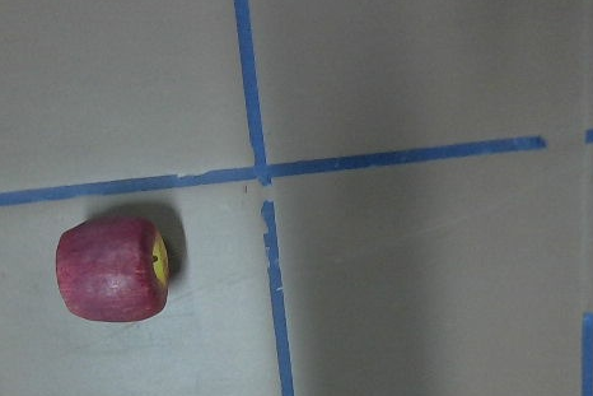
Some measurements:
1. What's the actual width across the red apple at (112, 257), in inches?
roughly 2.9 in
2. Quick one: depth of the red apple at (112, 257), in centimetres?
roughly 38.5 cm
